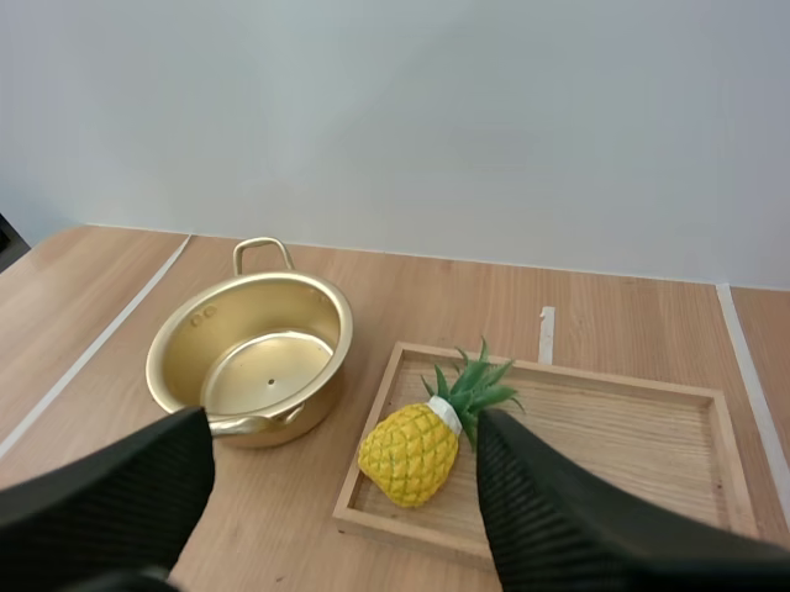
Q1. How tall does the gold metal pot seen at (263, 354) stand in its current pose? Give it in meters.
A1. 0.089

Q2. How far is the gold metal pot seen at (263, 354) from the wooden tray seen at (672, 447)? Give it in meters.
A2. 0.354

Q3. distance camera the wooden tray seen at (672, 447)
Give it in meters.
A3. 0.351

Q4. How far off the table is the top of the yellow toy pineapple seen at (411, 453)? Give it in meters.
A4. 0.068

